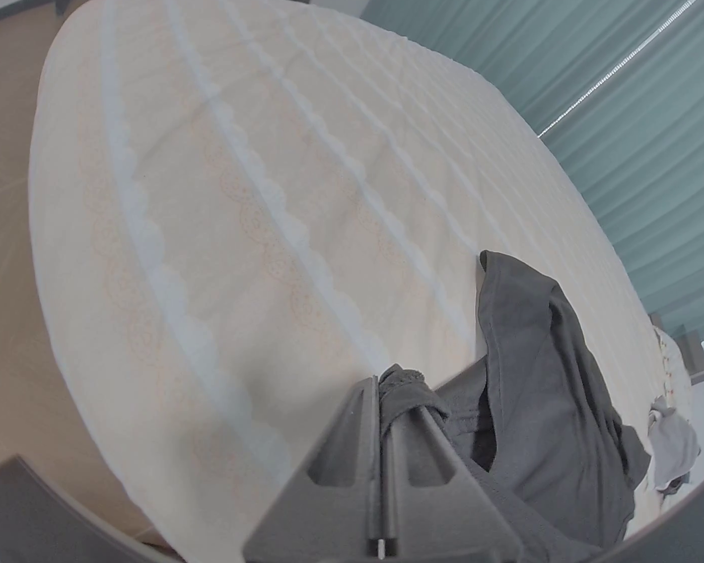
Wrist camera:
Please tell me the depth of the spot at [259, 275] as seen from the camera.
Estimated at 138 millimetres.
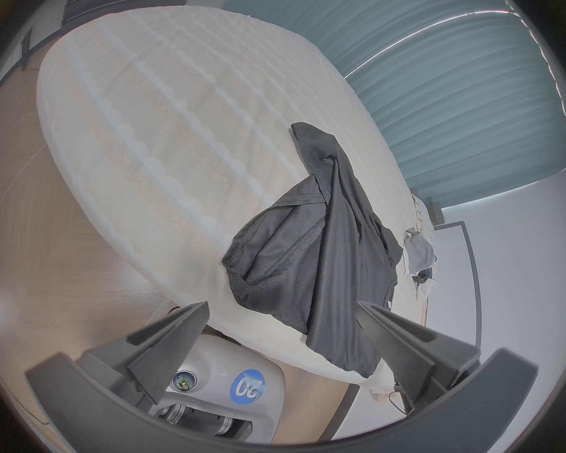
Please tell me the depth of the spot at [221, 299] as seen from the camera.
Estimated at 148 millimetres.
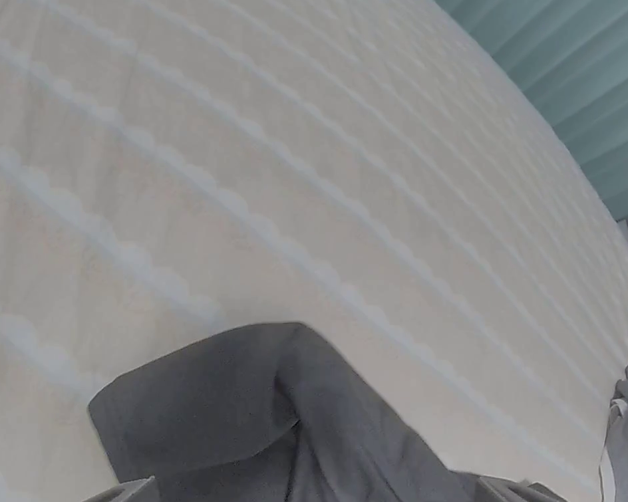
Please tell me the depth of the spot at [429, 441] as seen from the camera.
Estimated at 243 millimetres.
